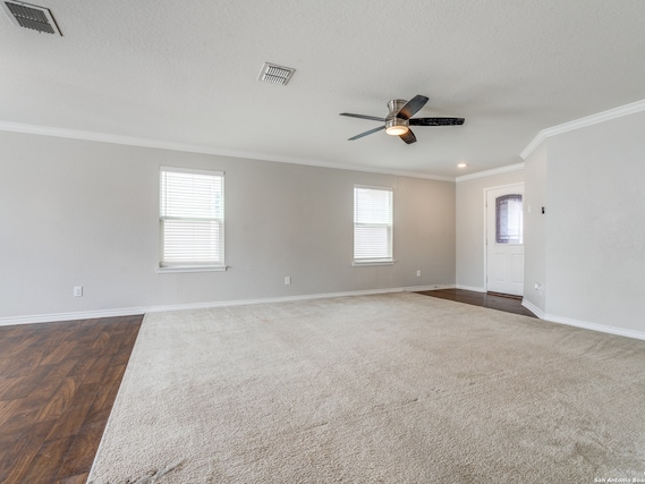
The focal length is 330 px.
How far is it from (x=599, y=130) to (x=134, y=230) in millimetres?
6097

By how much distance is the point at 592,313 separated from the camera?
3.77m

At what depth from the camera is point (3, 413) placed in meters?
2.02

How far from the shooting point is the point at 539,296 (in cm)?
451

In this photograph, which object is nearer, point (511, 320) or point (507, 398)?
point (507, 398)

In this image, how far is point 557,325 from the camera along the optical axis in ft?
12.7

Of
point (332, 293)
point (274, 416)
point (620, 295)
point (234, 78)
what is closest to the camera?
point (274, 416)

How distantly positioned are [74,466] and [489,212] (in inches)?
274

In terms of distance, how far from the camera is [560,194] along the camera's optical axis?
13.5 feet

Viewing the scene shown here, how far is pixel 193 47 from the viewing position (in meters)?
2.46

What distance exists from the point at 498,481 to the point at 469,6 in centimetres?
254

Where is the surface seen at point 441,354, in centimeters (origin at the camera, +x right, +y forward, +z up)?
(108, 293, -101)

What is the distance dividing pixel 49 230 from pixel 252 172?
2819 mm

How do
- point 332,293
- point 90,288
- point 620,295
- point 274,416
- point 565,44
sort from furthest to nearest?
point 332,293, point 90,288, point 620,295, point 565,44, point 274,416

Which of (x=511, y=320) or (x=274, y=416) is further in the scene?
(x=511, y=320)

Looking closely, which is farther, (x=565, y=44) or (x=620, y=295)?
(x=620, y=295)

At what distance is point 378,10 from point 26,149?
4687 millimetres

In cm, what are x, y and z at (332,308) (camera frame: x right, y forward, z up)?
(16, 494, -101)

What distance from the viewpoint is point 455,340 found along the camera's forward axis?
332 centimetres

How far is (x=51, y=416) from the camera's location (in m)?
1.98

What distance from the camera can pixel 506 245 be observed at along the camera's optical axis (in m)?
6.19

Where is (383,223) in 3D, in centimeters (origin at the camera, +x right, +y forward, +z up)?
(124, 656, 37)

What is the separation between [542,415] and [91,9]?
3696 millimetres
